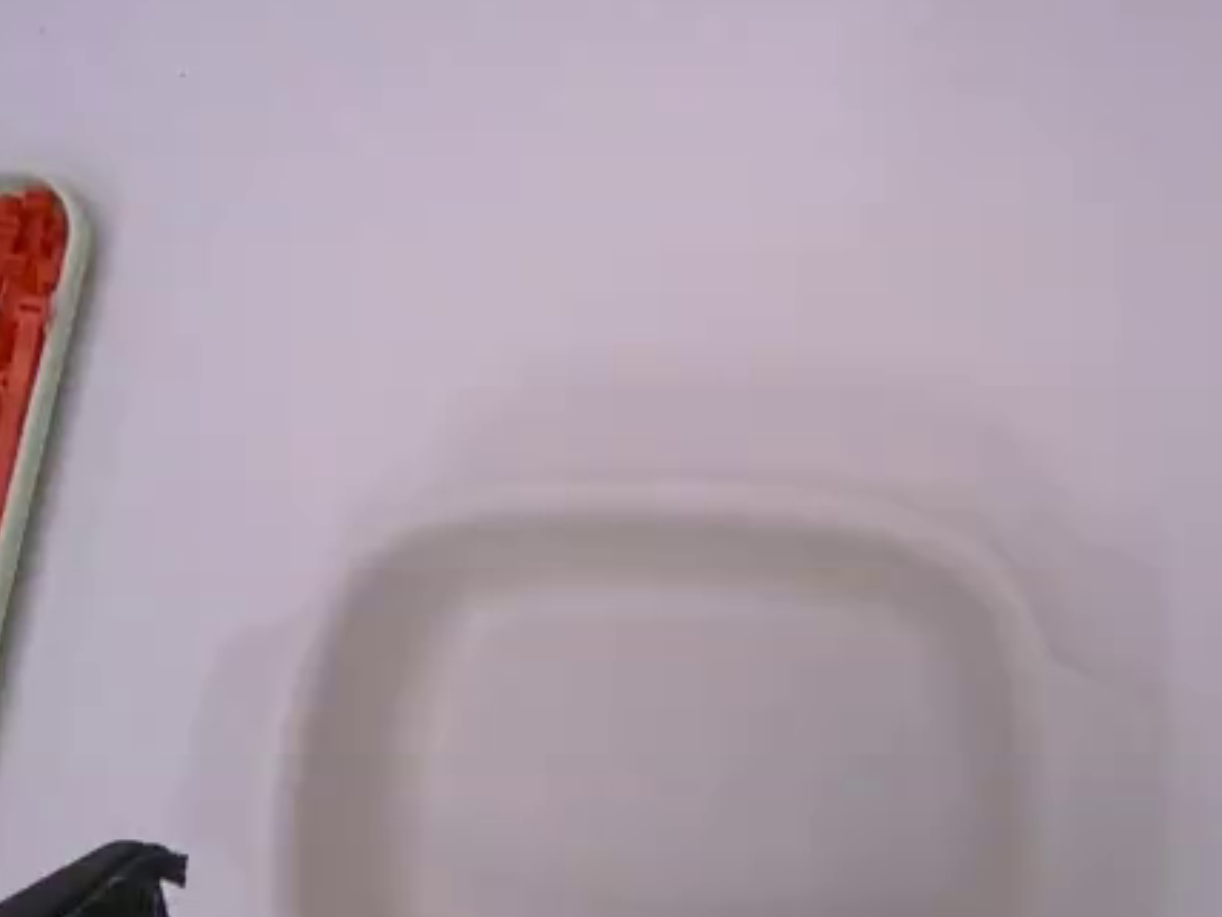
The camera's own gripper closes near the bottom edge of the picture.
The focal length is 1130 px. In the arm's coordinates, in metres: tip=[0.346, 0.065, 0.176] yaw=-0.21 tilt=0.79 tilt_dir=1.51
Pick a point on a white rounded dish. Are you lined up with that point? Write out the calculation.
White rounded dish: at (646, 521)
Where the gripper would land if it went straight down: (844, 879)
Gap right in the image ≈ -0.047 m
Gap up in the image ≈ 0.090 m
Image right, in the arm's axes = (cos(yaw), sin(yaw)) = (cos(-0.21), sin(-0.21)) = (0.978, -0.208)
Image up, in the arm's axes = (-sin(yaw), cos(yaw)) = (0.208, 0.978)
Move = gap right × image right + gap up × image up = -0.047 × (0.978, -0.208) + 0.090 × (0.208, 0.978) = (-0.027, 0.098) m
Target = tip + move = (0.346, 0.065) + (-0.027, 0.098) = (0.319, 0.163) m
Distance to move = √((-0.027)² + 0.098²) = 0.102 m
Lined up (within 0.02 m)? 0.102 ≥ 0.02, so no
